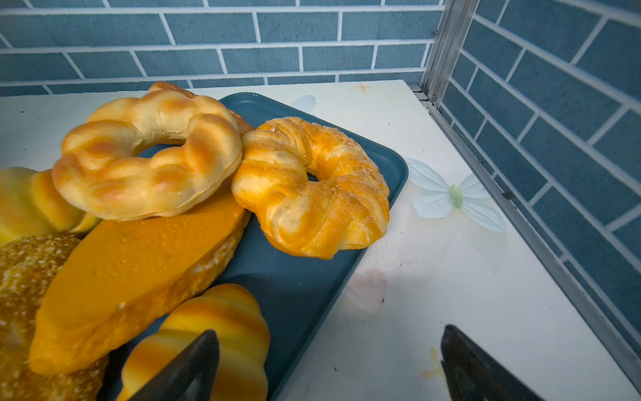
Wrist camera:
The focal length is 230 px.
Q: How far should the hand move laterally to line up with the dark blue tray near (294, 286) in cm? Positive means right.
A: -2.1
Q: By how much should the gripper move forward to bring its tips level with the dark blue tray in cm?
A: 6.5
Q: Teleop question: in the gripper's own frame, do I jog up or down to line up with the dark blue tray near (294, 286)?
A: down
